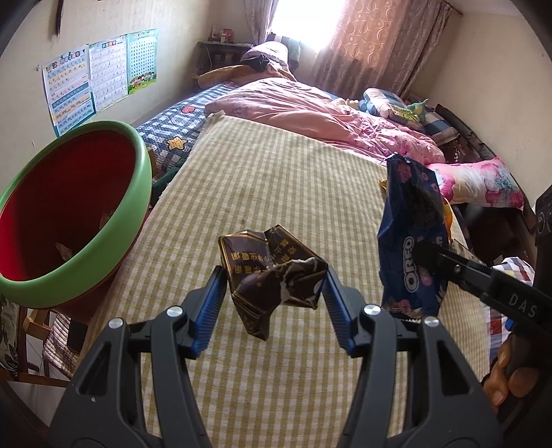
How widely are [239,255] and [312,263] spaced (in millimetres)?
38

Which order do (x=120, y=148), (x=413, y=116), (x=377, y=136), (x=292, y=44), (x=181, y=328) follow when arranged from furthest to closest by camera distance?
(x=292, y=44) → (x=413, y=116) → (x=377, y=136) → (x=120, y=148) → (x=181, y=328)

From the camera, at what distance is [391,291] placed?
0.13m

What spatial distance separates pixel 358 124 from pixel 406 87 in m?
1.66

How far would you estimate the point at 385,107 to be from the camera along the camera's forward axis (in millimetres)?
1350

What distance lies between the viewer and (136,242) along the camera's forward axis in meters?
0.17

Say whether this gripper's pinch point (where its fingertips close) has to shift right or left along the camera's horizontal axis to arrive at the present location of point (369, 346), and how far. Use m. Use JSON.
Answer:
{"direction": "right", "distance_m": 0.033}

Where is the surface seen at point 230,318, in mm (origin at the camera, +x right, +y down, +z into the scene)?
(-36, 82, 153)

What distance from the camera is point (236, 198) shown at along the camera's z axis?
23.3 centimetres

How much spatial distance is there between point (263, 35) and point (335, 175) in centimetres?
266.1

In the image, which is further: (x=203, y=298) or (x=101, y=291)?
(x=101, y=291)

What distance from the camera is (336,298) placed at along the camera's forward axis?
0.286ft

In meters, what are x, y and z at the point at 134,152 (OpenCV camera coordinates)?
(-0.146, -0.067, 0.180)

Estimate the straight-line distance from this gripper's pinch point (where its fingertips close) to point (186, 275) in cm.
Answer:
8.5

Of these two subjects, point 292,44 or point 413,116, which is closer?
point 413,116

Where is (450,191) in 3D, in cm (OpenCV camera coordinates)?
(87.7, -12.3, 78.8)

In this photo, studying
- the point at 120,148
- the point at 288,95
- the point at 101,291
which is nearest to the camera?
the point at 101,291

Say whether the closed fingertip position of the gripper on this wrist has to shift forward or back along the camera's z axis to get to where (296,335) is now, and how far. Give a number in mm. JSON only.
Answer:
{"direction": "forward", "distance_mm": 26}

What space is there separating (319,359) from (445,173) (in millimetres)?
1193

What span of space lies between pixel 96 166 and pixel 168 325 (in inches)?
11.42

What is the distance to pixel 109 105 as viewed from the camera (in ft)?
3.69

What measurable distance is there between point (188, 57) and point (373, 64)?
2189 mm

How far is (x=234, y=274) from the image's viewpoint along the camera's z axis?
0.336 feet

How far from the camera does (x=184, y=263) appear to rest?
0.17 m

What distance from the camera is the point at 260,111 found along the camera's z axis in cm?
85.0

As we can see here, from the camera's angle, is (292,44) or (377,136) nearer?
(377,136)

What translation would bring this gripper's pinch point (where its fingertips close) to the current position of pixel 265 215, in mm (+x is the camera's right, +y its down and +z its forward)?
(-10, -35, 98)
